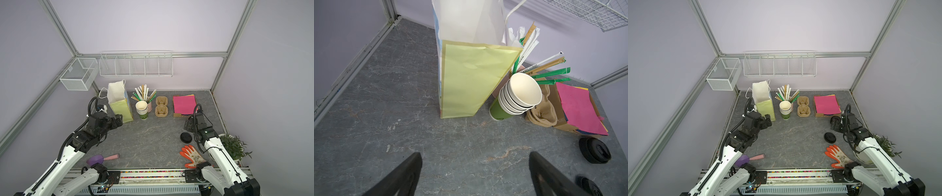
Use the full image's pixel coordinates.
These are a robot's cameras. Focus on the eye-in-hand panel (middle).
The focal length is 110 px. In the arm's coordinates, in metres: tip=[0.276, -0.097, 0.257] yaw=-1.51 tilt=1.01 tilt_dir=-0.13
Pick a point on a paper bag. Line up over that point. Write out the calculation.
Paper bag: pixel (472, 81)
Going straight down, the gripper lands at: (445, 163)
Error right in the image ≈ 0.015 m
Error up in the image ≈ 0.115 m
Image right, in the arm's axes = (cos(yaw), sin(yaw)) = (cos(-1.51), sin(-1.51)) = (0.061, -0.998)
Image up, in the arm's axes = (-sin(yaw), cos(yaw)) = (0.998, 0.061)
Move = error right × image right + error up × image up = 0.015 × (0.061, -0.998) + 0.115 × (0.998, 0.061) = (0.116, -0.008) m
Goal = tip + move = (0.276, -0.097) + (0.116, -0.008) = (0.392, -0.105) m
Length of the move = √(0.116² + (-0.008)²) = 0.116 m
Lined up before moving (within 0.02 m)? 0.116 ≥ 0.02, so no
